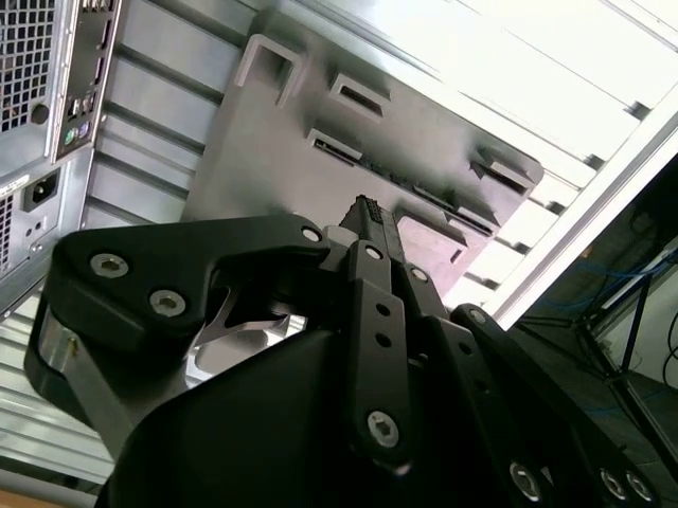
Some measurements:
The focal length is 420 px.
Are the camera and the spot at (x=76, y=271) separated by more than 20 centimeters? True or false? False
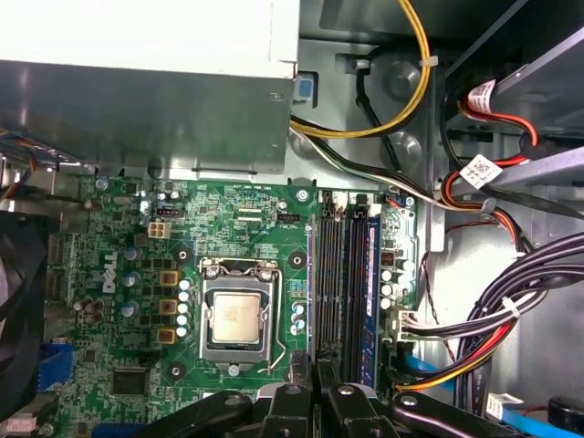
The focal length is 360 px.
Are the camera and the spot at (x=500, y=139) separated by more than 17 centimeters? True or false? True
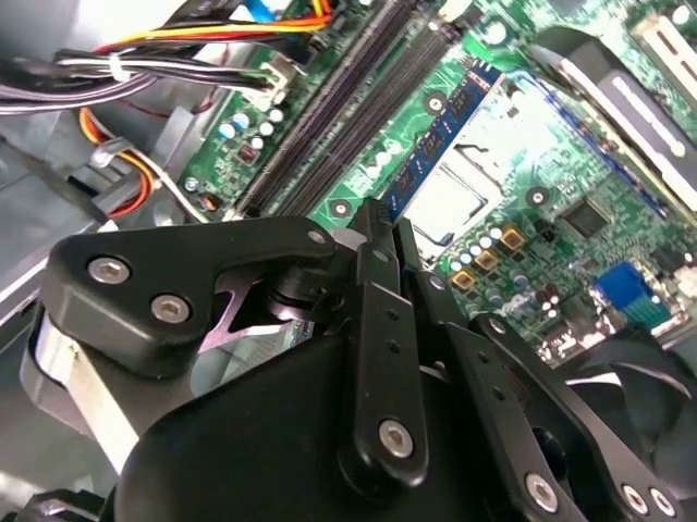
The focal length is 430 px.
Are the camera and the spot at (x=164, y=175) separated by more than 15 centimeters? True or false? True
